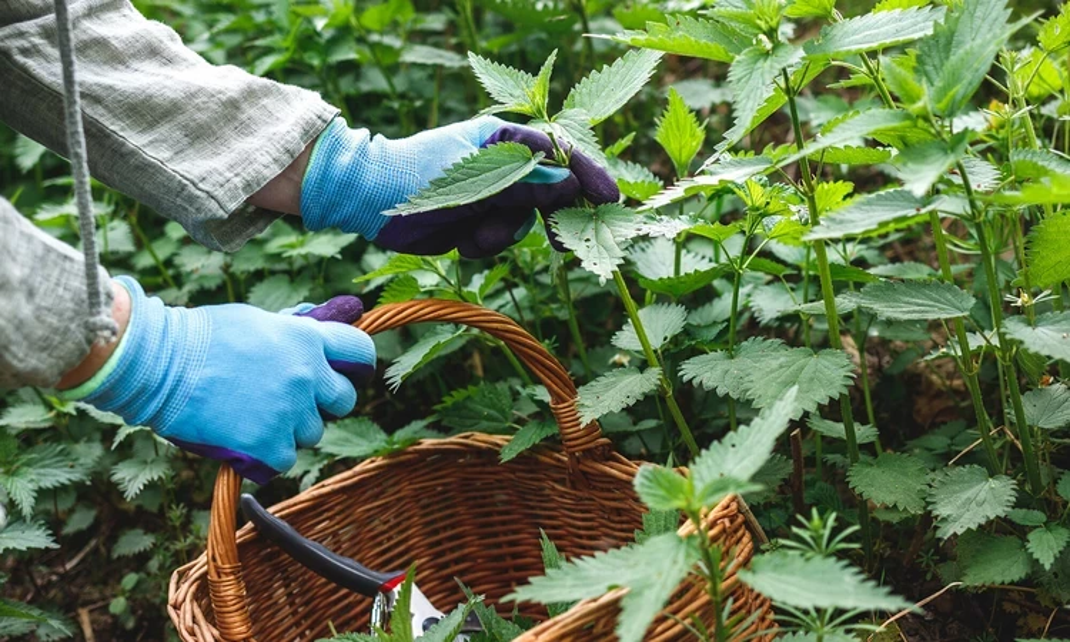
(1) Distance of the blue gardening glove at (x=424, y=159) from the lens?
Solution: 39.7 inches
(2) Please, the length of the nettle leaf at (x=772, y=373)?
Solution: 4.0 inches
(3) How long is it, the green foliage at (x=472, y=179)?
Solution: 3.8 inches
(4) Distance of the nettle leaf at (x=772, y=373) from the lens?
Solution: 35.6 inches
